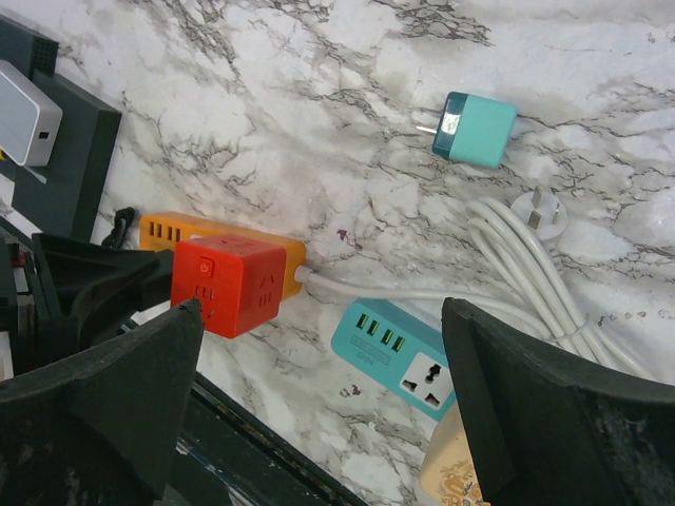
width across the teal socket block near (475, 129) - 1.8 inches
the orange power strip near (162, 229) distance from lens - 14.7 inches
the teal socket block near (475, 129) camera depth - 10.3 inches
